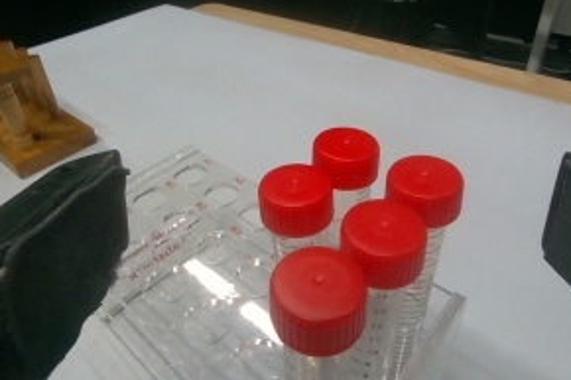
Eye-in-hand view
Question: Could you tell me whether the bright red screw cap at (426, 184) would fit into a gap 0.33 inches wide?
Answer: no

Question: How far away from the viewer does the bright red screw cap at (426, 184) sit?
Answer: 4.6 inches

